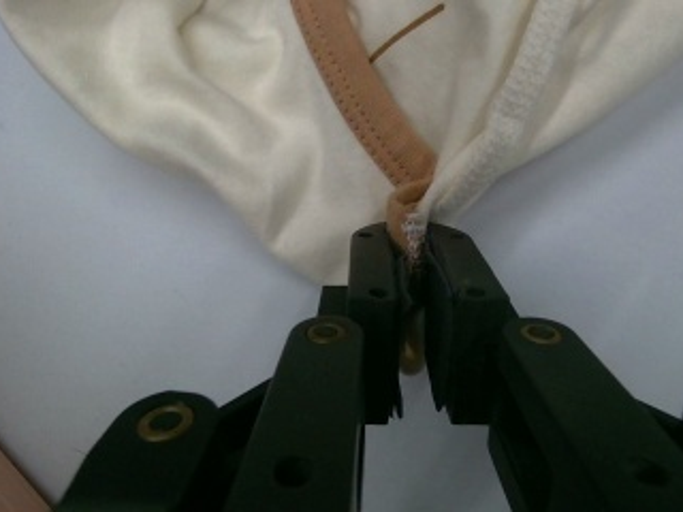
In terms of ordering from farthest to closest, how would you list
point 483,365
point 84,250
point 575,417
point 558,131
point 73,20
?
point 84,250, point 73,20, point 558,131, point 483,365, point 575,417

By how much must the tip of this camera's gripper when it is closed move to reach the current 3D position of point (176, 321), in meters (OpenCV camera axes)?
(-0.062, 0.010, 0.017)

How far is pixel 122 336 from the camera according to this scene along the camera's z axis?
13.3 centimetres

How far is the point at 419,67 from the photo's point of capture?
0.113 meters

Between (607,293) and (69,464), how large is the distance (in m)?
0.146

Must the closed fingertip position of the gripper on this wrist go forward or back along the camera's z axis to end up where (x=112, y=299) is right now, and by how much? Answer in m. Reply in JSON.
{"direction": "forward", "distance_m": 0.023}

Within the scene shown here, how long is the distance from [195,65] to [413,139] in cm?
6.4

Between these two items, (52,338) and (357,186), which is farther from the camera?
(52,338)

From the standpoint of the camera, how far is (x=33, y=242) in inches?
5.76

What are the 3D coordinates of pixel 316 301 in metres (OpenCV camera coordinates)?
(-0.006, 0.011, 0.112)

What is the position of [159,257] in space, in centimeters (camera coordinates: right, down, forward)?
(-5.1, 0.0, 13.4)

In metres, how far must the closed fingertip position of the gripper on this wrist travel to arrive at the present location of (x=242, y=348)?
0.048

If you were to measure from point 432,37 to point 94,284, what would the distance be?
0.380ft

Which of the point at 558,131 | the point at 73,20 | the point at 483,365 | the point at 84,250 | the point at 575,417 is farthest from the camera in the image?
the point at 84,250

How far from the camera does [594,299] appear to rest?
0.103m

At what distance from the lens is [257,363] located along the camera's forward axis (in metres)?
0.121

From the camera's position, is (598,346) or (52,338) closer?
(598,346)

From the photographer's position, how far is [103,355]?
0.134 meters

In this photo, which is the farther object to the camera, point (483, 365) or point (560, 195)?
point (560, 195)

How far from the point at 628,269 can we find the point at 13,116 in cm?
18.7

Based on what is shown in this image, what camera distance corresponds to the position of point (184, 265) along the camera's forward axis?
0.432ft

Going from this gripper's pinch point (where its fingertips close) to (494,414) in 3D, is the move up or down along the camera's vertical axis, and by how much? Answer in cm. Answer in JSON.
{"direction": "down", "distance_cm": 1.9}

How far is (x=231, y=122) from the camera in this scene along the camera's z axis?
114 mm

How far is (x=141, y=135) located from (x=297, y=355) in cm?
7.6

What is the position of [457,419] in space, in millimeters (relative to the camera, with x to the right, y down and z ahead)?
(20, 29, 80)

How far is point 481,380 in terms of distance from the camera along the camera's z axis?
0.255 ft

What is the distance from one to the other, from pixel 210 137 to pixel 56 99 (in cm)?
7.6
